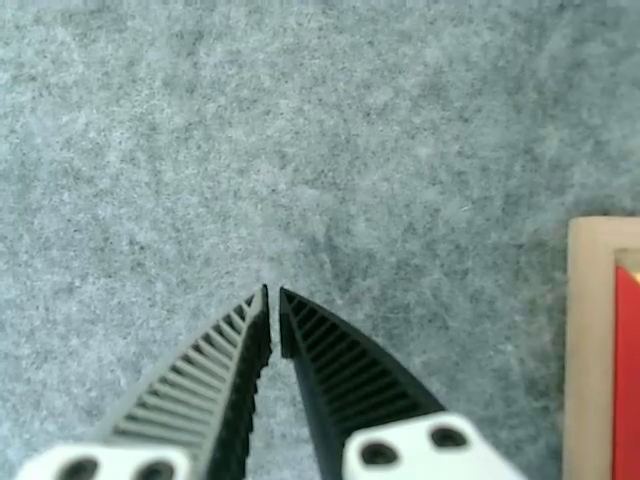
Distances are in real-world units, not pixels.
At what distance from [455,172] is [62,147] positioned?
0.154 meters

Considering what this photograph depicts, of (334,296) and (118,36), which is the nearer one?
(334,296)

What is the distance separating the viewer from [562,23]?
15.0cm

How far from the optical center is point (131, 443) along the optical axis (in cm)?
7.7

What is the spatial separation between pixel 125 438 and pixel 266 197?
10.2cm

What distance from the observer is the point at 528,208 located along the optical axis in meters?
0.147

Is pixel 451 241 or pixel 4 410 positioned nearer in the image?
pixel 451 241

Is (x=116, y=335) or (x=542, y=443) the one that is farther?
(x=116, y=335)

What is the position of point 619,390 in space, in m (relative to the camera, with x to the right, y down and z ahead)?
(0.088, 0.043, 0.132)

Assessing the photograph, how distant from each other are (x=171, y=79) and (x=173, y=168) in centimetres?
3.6

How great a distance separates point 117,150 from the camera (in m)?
0.180

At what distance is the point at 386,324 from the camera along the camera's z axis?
0.500 feet

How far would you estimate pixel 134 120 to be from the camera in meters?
0.179

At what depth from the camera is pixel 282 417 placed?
0.516 feet

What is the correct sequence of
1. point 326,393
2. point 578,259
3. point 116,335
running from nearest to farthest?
point 326,393 < point 578,259 < point 116,335

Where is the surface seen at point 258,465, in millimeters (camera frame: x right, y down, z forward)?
(-21, 77, 159)

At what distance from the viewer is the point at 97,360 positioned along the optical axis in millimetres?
173

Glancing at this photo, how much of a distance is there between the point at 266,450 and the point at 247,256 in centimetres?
6.8

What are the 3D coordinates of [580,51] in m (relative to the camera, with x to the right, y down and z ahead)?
(0.086, -0.063, 0.148)

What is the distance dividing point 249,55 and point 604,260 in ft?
0.462

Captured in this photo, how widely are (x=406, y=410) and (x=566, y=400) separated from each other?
0.279 feet

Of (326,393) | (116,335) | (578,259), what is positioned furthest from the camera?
(116,335)

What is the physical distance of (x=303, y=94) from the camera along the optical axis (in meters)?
0.166
